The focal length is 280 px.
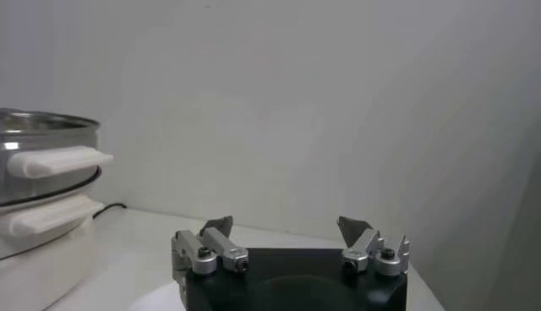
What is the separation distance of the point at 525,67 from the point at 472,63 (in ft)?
0.315

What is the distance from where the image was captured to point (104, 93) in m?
0.622

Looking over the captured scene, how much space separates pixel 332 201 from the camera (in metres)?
0.610

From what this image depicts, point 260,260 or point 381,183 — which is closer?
point 260,260

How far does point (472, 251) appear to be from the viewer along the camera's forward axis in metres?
0.604

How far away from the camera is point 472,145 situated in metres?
0.561

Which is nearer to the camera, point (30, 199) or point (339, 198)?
point (30, 199)

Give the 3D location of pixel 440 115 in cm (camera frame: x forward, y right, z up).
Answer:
(55.6, 33.8, 8.4)

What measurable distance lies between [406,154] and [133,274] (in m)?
0.549

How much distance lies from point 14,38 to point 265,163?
0.637m

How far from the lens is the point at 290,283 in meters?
0.135

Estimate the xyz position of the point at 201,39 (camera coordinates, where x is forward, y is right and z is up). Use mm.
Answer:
(581, -152, 247)

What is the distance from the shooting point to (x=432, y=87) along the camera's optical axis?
21.60 inches

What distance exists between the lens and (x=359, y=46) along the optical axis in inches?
21.62

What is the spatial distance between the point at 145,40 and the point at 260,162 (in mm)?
363

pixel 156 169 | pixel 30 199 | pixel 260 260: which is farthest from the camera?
pixel 156 169

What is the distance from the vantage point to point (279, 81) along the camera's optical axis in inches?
22.73

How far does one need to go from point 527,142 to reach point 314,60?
458 millimetres

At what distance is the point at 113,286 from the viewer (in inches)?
15.39

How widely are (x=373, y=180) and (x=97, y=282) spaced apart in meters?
0.524

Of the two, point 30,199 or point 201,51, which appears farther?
point 201,51

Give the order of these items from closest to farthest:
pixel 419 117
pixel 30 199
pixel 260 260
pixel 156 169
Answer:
pixel 260 260
pixel 30 199
pixel 419 117
pixel 156 169

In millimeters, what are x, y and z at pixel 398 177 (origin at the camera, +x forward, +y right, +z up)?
(587, 266, -43)
